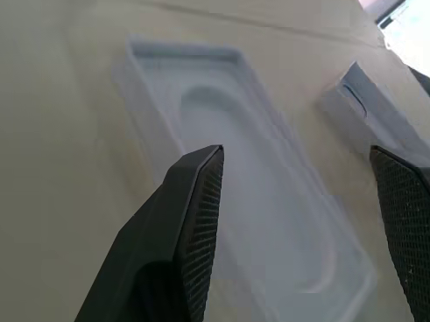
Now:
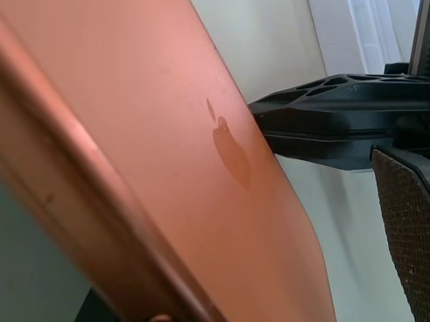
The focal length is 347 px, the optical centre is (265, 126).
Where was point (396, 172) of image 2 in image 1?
on the gripper
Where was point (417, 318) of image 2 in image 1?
on the gripper
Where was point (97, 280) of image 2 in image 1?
on the gripper
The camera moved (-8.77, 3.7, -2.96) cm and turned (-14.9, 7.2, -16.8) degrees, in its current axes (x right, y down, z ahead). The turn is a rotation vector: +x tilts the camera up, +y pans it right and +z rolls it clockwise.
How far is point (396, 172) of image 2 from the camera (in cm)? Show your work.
Same point in image 1: it moves with the camera, so can't triangulate
Depth ≈ 8.8 cm
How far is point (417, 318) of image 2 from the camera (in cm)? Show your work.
Same point in image 1: it moves with the camera, so can't triangulate
Depth ≈ 7.2 cm
